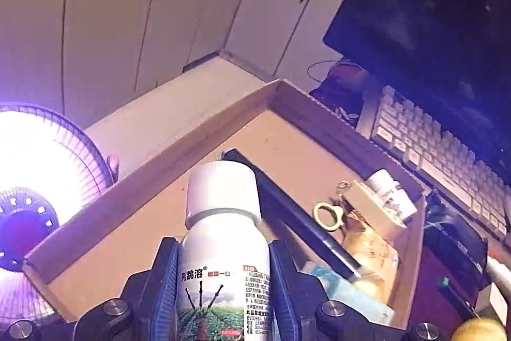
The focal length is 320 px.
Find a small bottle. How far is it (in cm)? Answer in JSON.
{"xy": [391, 189], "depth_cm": 27.8}
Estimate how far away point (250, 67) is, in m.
1.834
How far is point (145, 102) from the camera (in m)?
1.420
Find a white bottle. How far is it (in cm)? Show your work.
Position in the image: (223, 275)
Endpoints: (178, 269), (269, 267)
Span in pixels = sqrt((269 - 178)^2 + (269 - 267)^2) = 91 px
Real span: about 3.0 cm
Depth = focal length * real span / span in pixels = 320 * 3.0 / 91 = 10.5 cm
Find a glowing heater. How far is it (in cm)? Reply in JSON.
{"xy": [9, 218], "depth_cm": 45.6}
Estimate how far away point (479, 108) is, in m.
0.357
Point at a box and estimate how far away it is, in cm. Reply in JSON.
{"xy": [334, 140], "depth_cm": 32.1}
